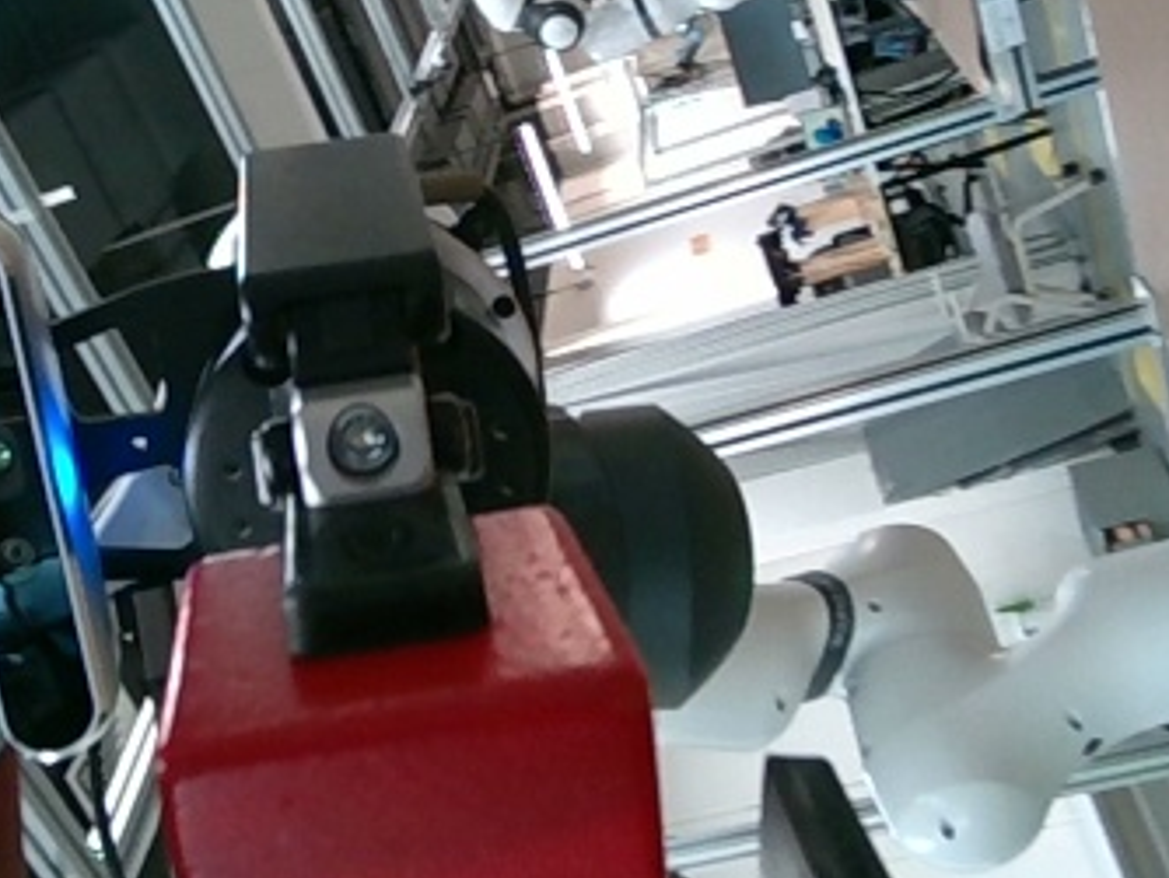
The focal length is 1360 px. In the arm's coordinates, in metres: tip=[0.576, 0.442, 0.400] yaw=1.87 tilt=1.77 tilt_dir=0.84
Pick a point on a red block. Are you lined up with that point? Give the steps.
Red block: pixel (414, 834)
Spot straight below the gripper: (399, 788)
Gap right in the picture ≈ 0.006 m
Gap up in the picture ≈ 0.002 m
Picture right, in the arm's axes = (cos(yaw), sin(yaw)) = (cos(1.87), sin(1.87)) = (-0.295, 0.956)
Picture up, in the arm's axes = (-sin(yaw), cos(yaw)) = (-0.956, -0.295)
Move = gap right · picture right + gap up · picture up = 0.006 · (-0.295, 0.956) + 0.002 · (-0.956, -0.295) = (-0.004, 0.005) m
Goal = tip + move = (0.576, 0.442) + (-0.004, 0.005) = (0.572, 0.447) m
Distance to move = √((-0.004)² + 0.005²) = 0.006 m
Lined up (within 0.02 m)? 0.006 < 0.02, so yes
